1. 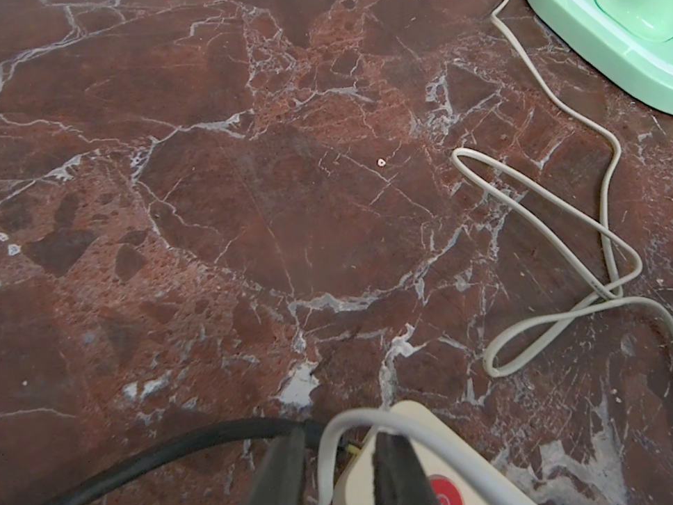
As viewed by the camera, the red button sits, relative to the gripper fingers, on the right.
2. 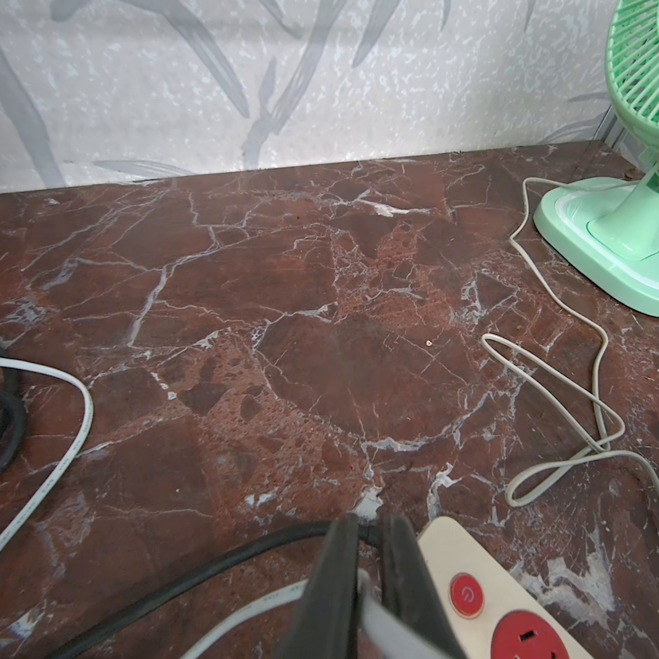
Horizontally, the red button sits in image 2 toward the right.
